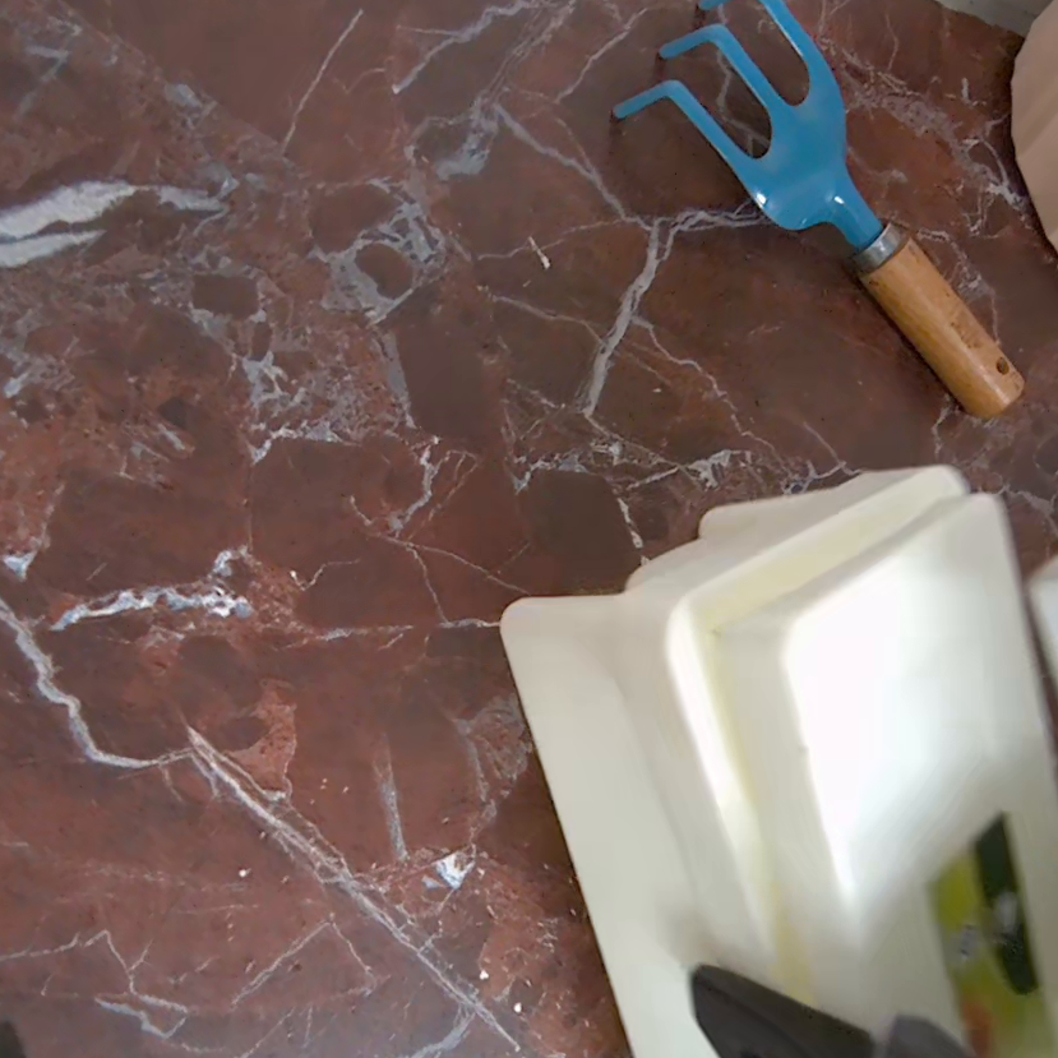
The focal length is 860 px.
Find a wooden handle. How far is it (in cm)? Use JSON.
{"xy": [905, 285], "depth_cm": 34.0}
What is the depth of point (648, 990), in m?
0.234
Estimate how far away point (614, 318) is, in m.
0.317
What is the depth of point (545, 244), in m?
0.311
